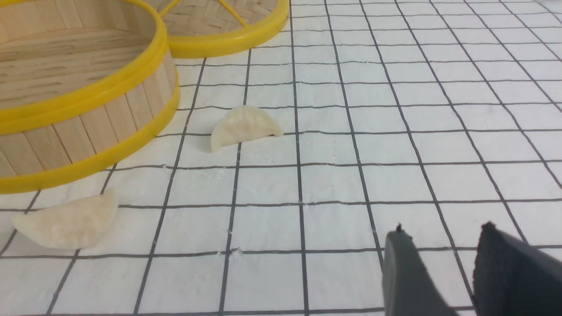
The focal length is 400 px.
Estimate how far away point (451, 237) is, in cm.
25.8
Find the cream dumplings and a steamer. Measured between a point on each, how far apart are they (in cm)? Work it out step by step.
Cream dumplings: at (68, 221), depth ≈ 24.9 cm
Steamer: at (87, 110), depth ≈ 27.7 cm
Offset in the image plane ≈ 7.3 cm
Depth offset = 27.7 − 24.9 = 2.8 cm
Straight-line distance = √(offset in the image plane² + depth offset²) = √(7.3² + 2.8²) = 7.8 cm
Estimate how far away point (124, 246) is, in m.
0.256
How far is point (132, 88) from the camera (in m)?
0.298
